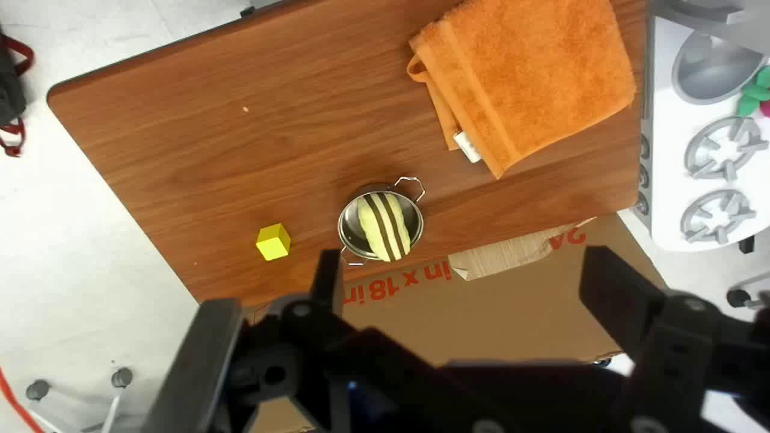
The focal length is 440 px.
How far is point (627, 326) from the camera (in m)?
0.13
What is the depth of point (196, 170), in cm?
49.8
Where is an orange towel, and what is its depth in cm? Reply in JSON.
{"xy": [535, 72], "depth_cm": 42.9}
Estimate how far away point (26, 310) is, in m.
1.54
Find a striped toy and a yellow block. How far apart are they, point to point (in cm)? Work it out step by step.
Striped toy: pixel (384, 225), depth ≈ 48.6 cm
Yellow block: pixel (274, 242), depth ≈ 52.9 cm
Offset across the image ≈ 13.4 cm
Depth offset = 52.9 - 48.6 = 4.3 cm
Total distance = √(offset across the image² + depth offset²) = √(13.4² + 4.3²) = 14.1 cm
